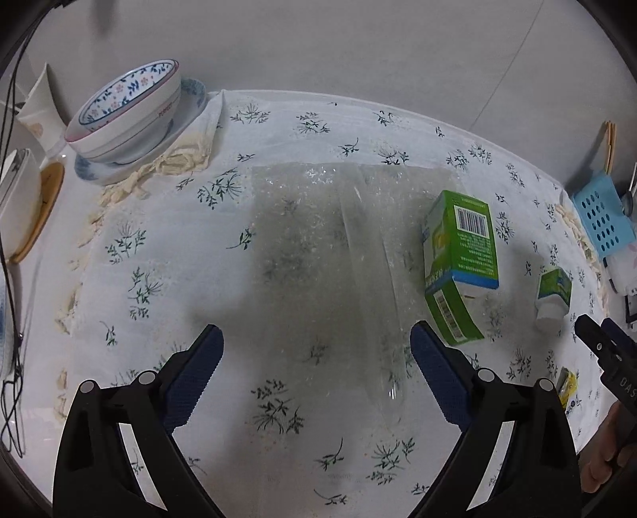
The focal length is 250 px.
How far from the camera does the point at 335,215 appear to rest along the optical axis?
20.7 centimetres

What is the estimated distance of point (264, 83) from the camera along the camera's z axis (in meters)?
0.261

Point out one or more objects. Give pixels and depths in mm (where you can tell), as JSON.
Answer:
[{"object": "flowered tablecloth", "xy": [167, 255], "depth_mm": 180}, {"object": "clear plastic bag", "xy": [319, 247]}, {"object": "green carton", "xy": [460, 259], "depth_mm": 145}, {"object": "plate", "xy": [193, 97], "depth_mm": 235}]

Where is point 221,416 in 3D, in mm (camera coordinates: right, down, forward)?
(-69, 112, 143)

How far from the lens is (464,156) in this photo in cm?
26.6

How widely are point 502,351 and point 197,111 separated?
0.397 metres

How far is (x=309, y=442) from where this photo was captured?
14.3 cm

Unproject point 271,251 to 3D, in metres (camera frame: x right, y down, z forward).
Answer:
(-0.035, -0.008, 0.191)

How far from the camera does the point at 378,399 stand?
0.520 feet

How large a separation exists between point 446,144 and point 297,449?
14.51 inches

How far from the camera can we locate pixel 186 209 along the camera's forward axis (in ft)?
0.645

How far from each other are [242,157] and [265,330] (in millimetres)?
169

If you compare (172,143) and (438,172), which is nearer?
(172,143)

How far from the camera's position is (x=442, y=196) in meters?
0.167

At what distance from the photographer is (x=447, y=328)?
0.160m

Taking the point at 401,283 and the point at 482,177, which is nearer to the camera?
the point at 401,283

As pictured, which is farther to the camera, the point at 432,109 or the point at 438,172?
the point at 432,109

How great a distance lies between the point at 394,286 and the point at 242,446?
0.568ft
